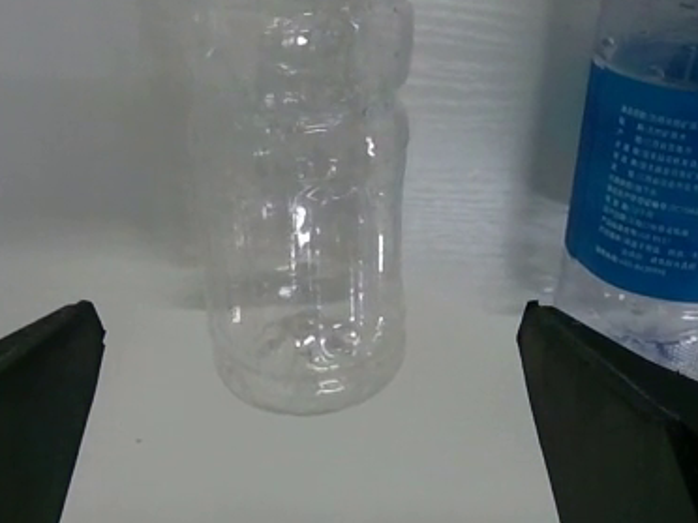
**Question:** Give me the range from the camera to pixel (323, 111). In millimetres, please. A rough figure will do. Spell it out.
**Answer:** two hundred thirty-eight millimetres

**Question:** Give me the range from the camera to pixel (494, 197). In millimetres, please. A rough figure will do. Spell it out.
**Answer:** two hundred sixty-two millimetres

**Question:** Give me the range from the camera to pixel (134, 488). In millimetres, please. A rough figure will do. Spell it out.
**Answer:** three hundred nineteen millimetres

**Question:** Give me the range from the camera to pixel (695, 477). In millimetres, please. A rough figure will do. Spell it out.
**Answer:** eighty-one millimetres

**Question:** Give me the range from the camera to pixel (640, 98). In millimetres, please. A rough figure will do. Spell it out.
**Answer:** one hundred ninety-seven millimetres

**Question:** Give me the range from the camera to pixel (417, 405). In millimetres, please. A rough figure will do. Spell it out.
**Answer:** three hundred nine millimetres

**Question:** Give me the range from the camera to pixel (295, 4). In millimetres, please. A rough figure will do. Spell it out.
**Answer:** two hundred twenty millimetres

